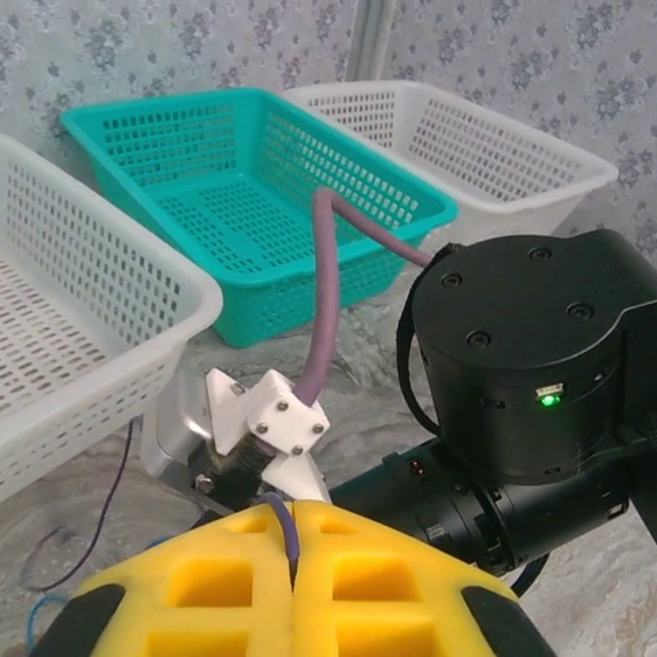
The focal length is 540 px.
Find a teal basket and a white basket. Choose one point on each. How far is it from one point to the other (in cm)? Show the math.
Teal basket: at (218, 170), depth ≈ 68.9 cm
White basket: at (516, 178), depth ≈ 69.9 cm
Difference across the image ≈ 38.9 cm
Depth difference = 69.9 - 68.9 = 1.0 cm
Distance = sqrt(difference across the image^2 + depth difference^2) = sqrt(38.9^2 + 1.0^2) = 38.9 cm
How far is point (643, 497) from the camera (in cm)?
18.5
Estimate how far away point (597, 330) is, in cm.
13.6
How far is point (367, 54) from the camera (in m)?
0.82
